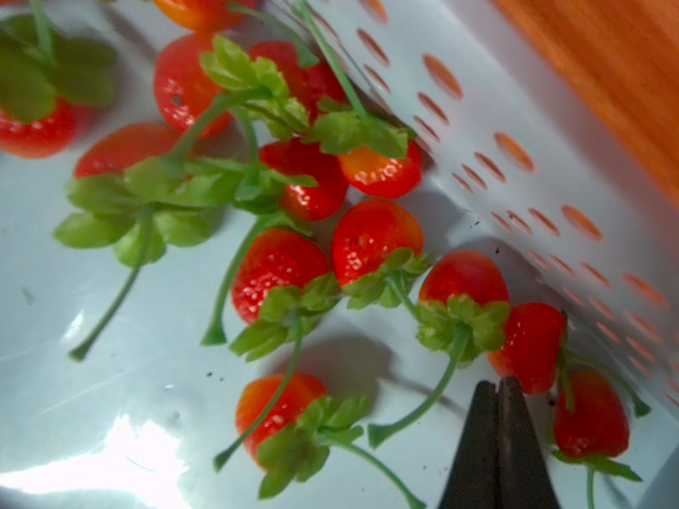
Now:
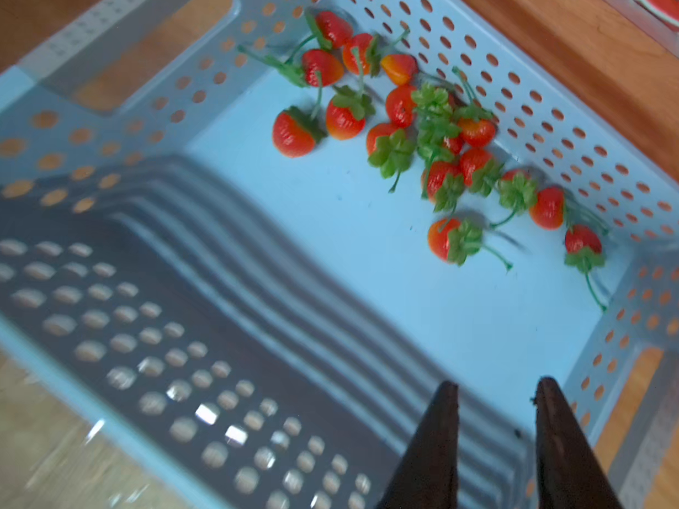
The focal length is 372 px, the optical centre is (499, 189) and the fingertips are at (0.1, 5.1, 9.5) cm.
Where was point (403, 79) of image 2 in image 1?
[194, 19]
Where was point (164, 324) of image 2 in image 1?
out of view
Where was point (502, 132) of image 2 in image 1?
[442, 172]
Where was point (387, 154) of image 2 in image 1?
[133, 217]
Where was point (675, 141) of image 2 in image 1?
out of view
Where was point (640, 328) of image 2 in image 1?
out of view
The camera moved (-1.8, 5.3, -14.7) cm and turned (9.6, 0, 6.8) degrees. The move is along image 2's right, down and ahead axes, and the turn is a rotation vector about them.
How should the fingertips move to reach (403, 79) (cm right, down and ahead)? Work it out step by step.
Same point in image 1: (194, 19)
Lens distortion: small
Without the rotation = (194, 19) rotated by (-9.6, 0, -6.8) degrees = (196, 124)
Shift in x = 196 - 403 = -207 px
Pixels from centre = 196 - 499 = -303 px
Depth = (focal length * move right - pixels from centre * move ahead) / shift = (372 * (-1.8) - (-303) * (-14.7)) / (-207) = (-669.6 - 4454.1) / (-207) = -5123.7 / (-207) = 24.8 cm
Right of the camera ~ -6.4 cm
Down from the camera ~ -6.8 cm
Offset = (right, down, depth) - fingertips = (-6.4, -6.8, 24.8) - (0.1, 5.1, 9.5) = (-6.5, -11.9, 15.3) cm
Is that point where the fingertips would close? no
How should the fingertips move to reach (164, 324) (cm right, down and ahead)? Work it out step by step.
Same point in image 1: out of view, so can't triangulate
Depth ~ 18.4 cm
Right of the camera ~ -16.6 cm
Down from the camera ~ 6.3 cm
Offset = (right, down, depth) - fingertips = (-16.6, 6.3, 18.4) - (0.1, 5.1, 9.5) = (-16.7, 1.2, 8.9) cm
Is that point where the fingertips would close? no
